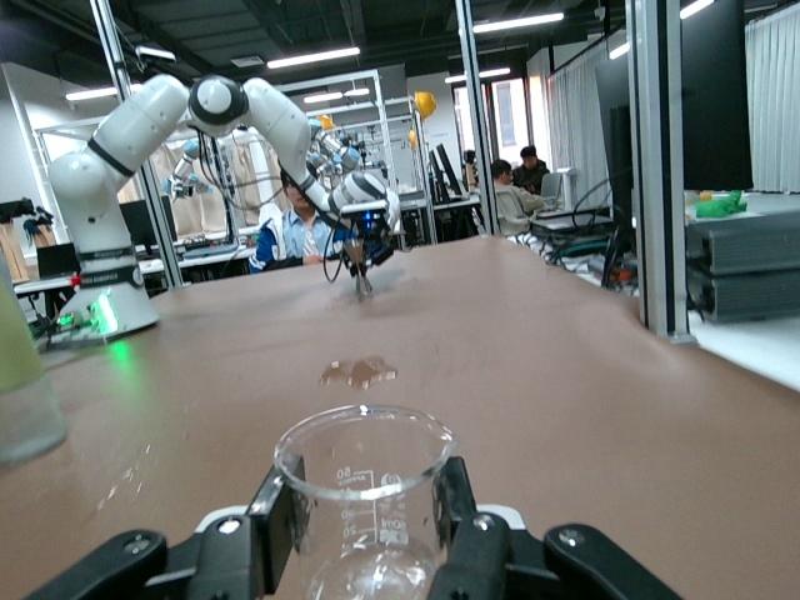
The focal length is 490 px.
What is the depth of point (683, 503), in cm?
31.8
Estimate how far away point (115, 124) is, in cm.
101.7
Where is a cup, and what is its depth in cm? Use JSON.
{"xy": [368, 540], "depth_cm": 13.0}
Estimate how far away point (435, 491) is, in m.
0.136
